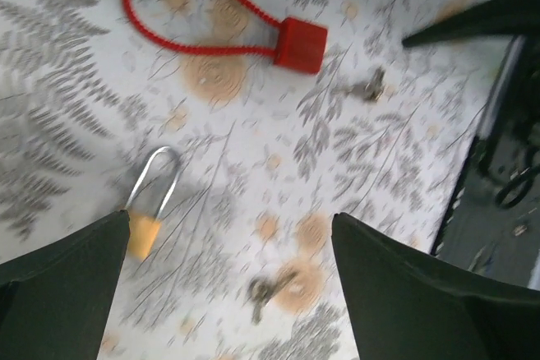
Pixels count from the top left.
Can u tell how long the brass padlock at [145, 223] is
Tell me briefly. I'd guess 7 centimeters.
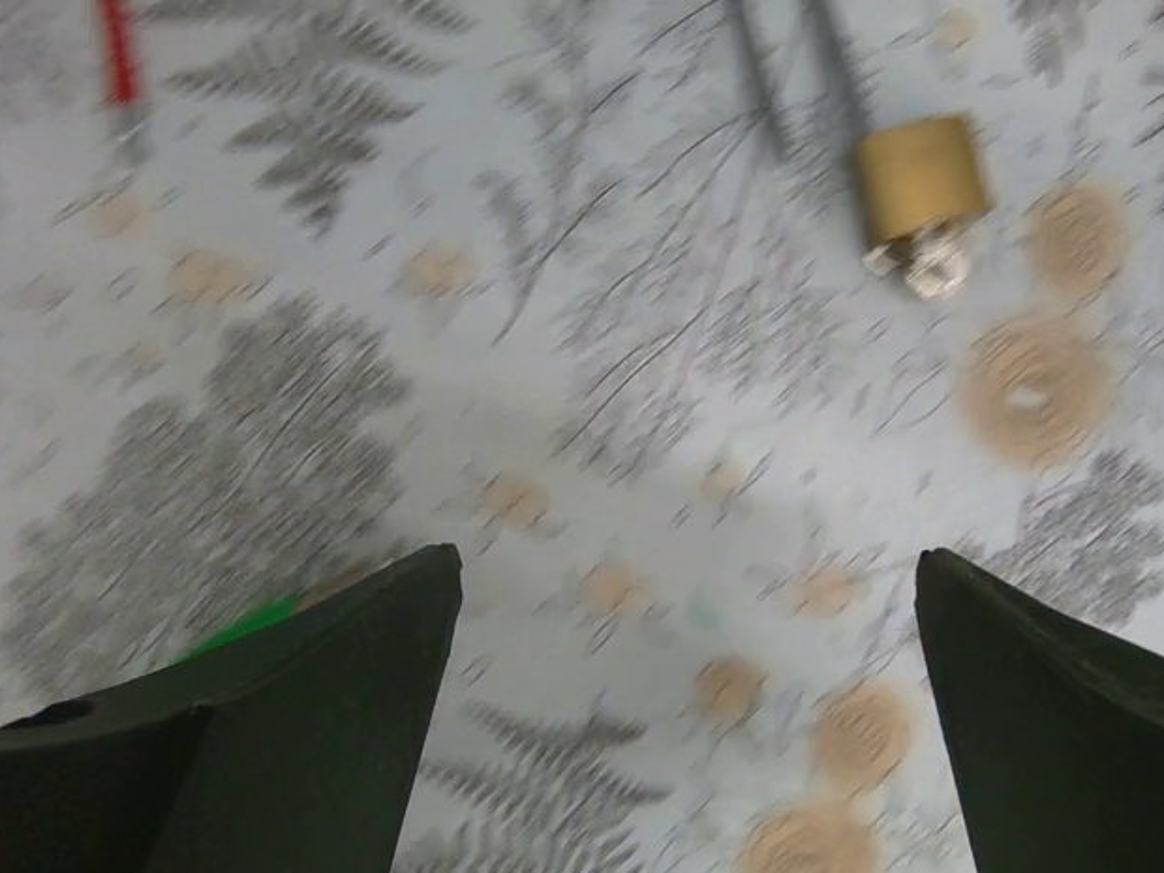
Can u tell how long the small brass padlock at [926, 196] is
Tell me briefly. I'd guess 4 centimeters.
